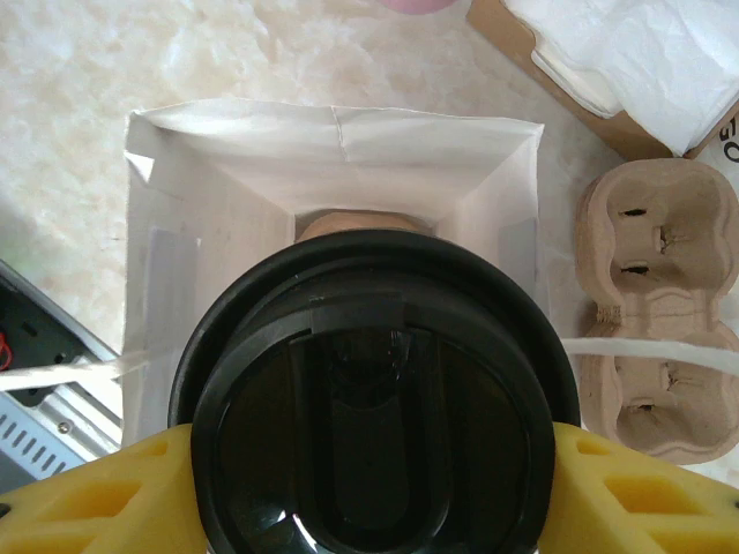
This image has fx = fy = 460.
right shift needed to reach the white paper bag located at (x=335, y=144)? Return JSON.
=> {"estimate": false}
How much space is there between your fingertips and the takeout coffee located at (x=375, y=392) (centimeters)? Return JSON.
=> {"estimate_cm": 1.8}
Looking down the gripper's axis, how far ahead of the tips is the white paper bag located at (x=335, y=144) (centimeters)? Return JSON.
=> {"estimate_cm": 9.2}
